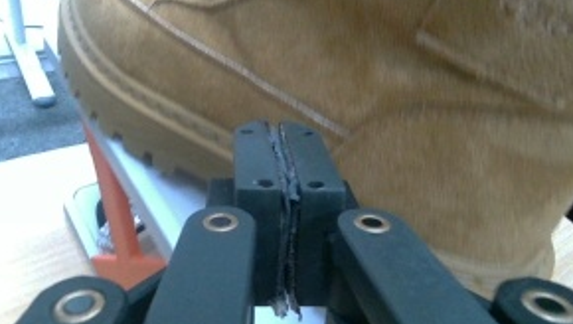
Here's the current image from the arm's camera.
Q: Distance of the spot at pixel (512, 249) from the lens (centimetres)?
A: 13.9 cm
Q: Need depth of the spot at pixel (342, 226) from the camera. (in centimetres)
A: 7.7 cm
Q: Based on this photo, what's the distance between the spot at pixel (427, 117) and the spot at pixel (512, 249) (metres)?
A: 0.050 m
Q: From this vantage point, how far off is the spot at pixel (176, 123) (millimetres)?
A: 178 mm
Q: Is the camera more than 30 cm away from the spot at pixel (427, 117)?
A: no
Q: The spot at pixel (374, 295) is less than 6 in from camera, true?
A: yes
